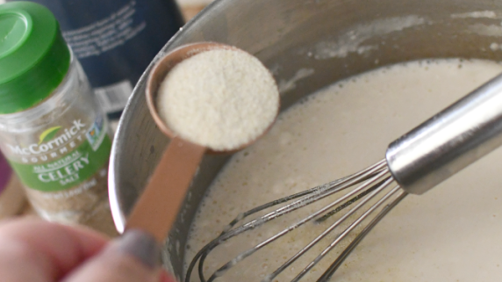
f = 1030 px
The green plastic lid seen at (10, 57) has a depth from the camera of 377 mm.
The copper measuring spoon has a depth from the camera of 340 mm.
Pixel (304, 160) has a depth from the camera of 462 mm.
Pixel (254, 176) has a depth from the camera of 467 mm.
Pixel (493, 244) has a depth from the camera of 398 mm.
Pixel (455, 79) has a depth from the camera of 473 mm.
